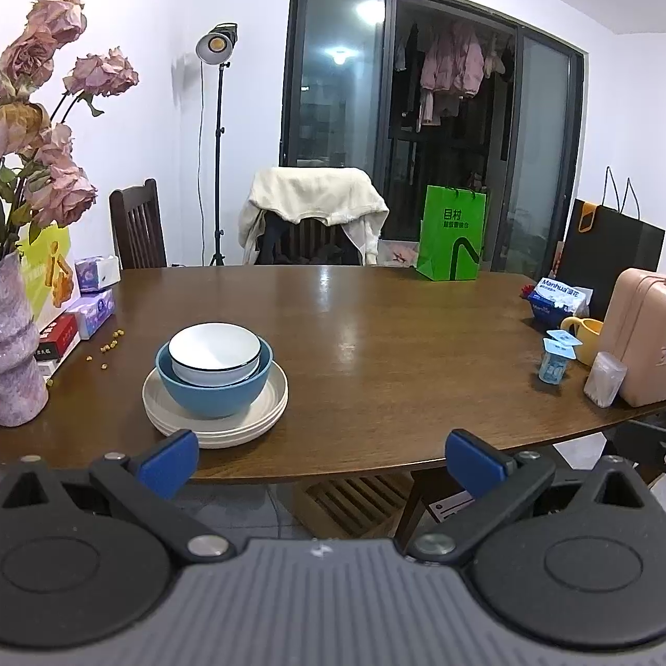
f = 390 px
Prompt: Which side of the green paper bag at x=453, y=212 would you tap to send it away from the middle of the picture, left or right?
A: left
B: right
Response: A

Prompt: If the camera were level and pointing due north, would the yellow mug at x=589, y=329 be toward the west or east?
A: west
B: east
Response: B

